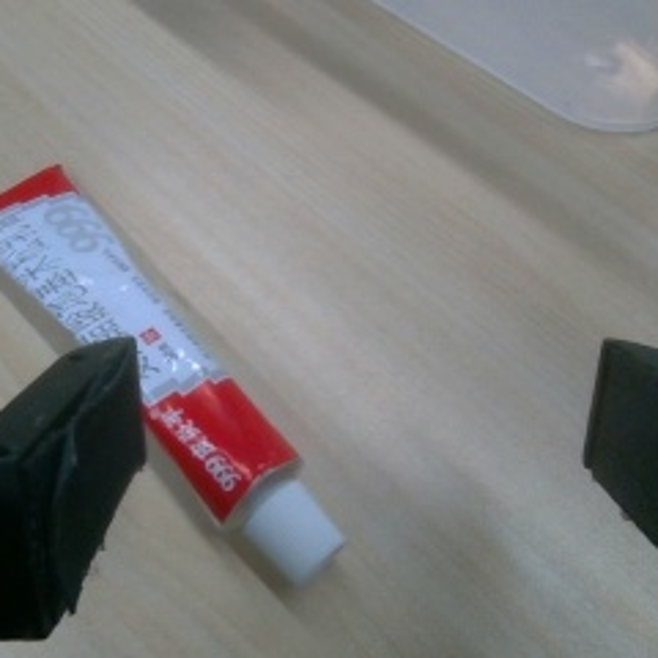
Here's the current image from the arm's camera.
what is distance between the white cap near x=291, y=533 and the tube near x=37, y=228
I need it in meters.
0.098
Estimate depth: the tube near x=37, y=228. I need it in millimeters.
149
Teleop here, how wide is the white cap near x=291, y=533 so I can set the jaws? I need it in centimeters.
1.7
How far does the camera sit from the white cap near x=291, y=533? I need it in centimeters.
11.3
